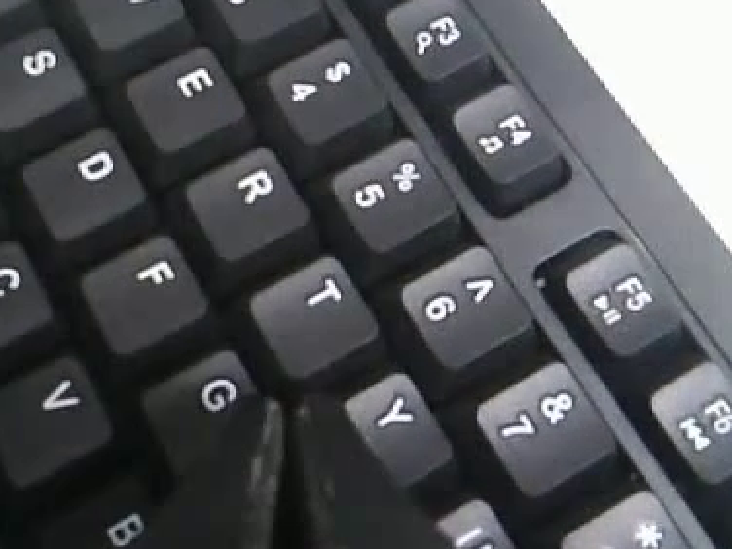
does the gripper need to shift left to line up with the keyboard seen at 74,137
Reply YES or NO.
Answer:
YES
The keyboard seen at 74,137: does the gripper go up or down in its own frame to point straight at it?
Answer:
up
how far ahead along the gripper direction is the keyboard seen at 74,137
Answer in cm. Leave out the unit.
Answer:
3.9
